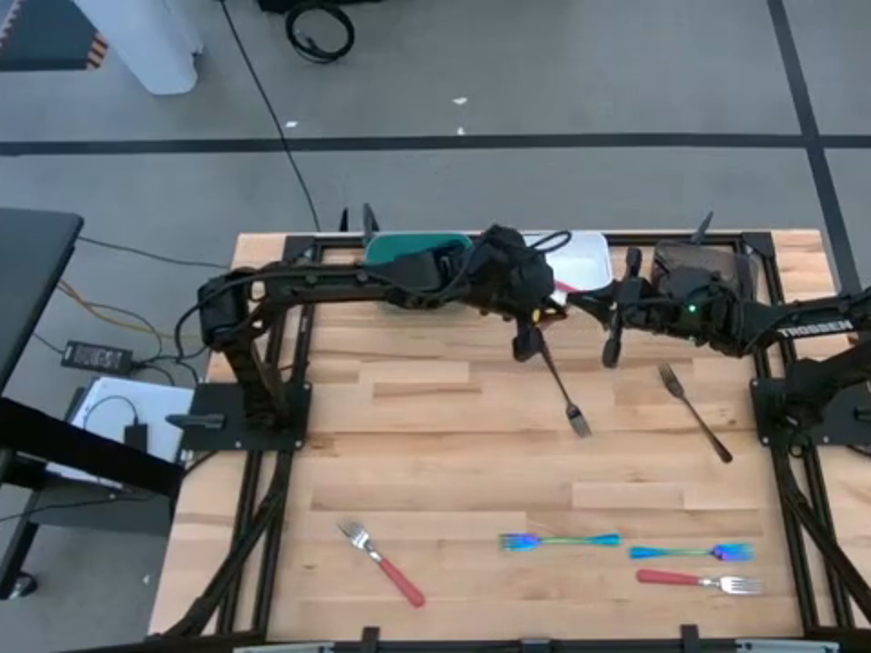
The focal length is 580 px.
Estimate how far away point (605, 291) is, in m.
0.877
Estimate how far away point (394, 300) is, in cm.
76.9
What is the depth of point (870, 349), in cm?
79.3
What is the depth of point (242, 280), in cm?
72.6
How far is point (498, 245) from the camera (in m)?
0.757
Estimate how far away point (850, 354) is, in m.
0.828
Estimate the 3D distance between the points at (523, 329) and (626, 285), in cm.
16.1
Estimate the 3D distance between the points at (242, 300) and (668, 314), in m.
0.575
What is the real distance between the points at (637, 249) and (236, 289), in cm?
55.4
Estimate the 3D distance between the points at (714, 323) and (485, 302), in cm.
32.1
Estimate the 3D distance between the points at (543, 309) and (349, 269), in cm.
29.0
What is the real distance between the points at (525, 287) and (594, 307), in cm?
12.1
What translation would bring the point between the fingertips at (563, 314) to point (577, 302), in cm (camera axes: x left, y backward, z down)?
-1.9, 4.5, -1.9
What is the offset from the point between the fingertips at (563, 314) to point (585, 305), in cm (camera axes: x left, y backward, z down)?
-3.0, 5.1, -1.3
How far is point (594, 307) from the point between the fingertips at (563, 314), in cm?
7.3
